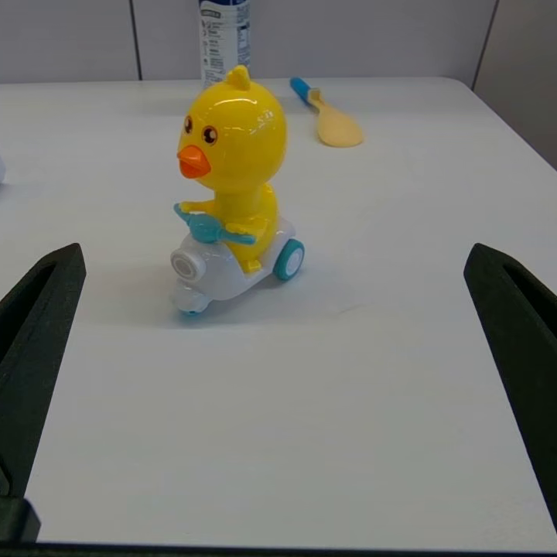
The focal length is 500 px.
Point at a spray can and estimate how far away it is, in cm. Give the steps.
Location: (223, 39)
Edges: (199, 43), (248, 43)
Span in the image = 248 − 199 = 49 px
Physical span ≈ 4.6 cm
Depth = focal length × physical span ÷ span in the image = 500 × 4.6 ÷ 49 = 46.9 cm
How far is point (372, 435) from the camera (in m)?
0.217
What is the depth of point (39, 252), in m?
0.332
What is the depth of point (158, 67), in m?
0.596
